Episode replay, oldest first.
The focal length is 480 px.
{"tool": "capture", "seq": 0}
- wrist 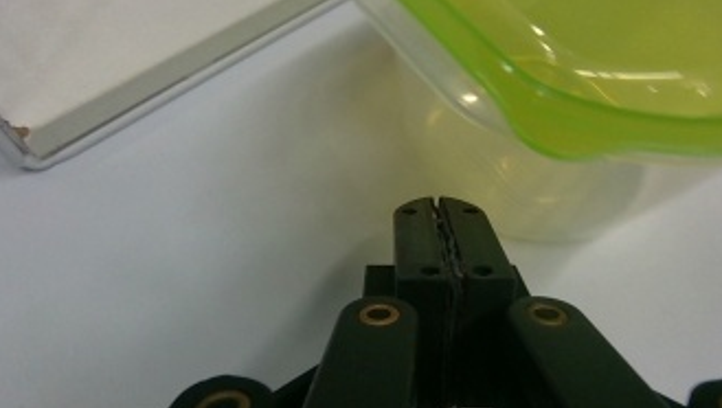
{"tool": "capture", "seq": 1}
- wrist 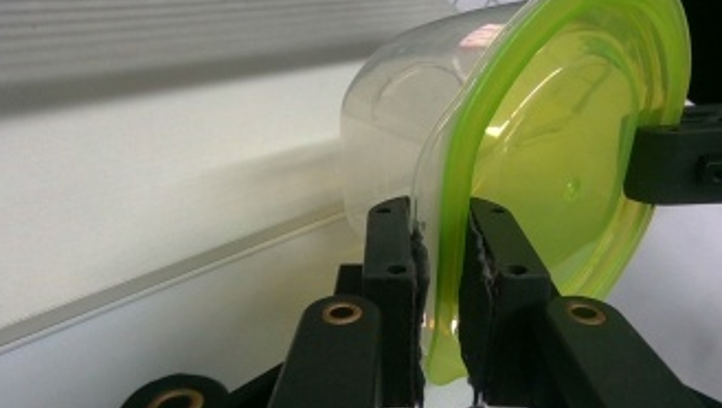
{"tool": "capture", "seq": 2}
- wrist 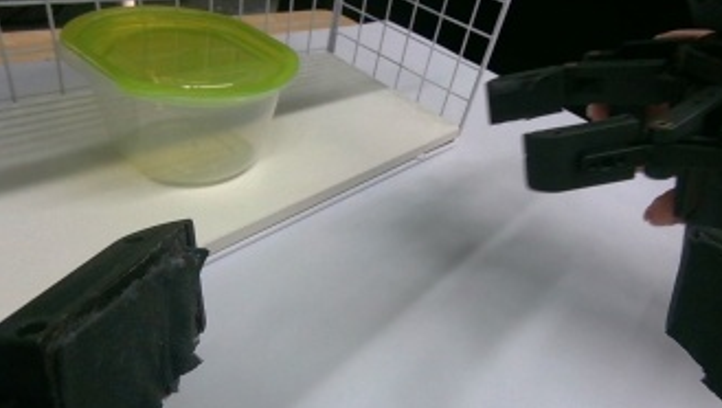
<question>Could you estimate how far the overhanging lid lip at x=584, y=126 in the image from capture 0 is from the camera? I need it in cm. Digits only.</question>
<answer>12.2</answer>
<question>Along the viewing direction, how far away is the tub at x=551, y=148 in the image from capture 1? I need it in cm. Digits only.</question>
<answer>13.5</answer>
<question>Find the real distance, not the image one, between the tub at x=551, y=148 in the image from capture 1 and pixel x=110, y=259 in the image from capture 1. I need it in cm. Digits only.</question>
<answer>13.9</answer>
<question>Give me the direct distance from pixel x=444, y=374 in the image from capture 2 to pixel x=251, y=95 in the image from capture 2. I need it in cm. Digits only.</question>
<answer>15.7</answer>
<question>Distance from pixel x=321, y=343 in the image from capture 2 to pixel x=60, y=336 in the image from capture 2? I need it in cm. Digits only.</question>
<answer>17.1</answer>
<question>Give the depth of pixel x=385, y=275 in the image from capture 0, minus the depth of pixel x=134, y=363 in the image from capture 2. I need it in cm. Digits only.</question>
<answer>2.5</answer>
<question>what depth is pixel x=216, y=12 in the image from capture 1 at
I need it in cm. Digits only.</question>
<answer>25.6</answer>
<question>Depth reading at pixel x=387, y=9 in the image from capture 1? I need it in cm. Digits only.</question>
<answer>31.8</answer>
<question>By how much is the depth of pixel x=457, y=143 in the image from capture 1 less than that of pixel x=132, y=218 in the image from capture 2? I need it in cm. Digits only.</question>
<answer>14.1</answer>
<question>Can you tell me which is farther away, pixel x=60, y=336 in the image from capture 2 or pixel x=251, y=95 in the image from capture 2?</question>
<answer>pixel x=251, y=95 in the image from capture 2</answer>
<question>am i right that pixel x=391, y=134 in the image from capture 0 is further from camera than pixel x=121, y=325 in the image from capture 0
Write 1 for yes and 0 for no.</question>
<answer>1</answer>
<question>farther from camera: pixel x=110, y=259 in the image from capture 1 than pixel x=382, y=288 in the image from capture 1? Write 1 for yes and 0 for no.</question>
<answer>1</answer>
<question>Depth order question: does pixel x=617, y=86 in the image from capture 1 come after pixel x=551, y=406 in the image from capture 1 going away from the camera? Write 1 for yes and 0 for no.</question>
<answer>1</answer>
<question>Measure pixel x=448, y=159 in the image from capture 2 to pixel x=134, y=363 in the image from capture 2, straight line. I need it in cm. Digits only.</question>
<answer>33.1</answer>
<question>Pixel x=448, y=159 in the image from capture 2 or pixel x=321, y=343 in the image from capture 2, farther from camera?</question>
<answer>pixel x=448, y=159 in the image from capture 2</answer>
